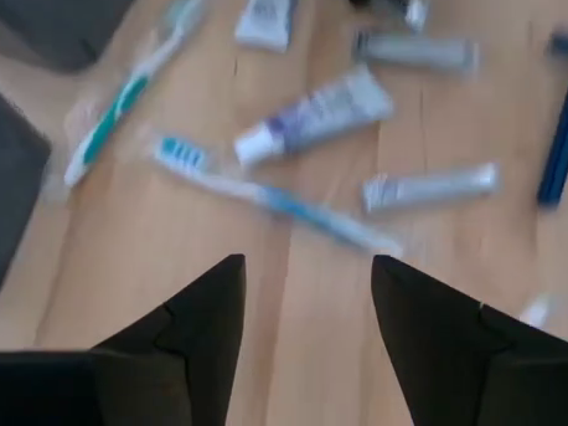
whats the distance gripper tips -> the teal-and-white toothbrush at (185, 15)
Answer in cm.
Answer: 23.6 cm.
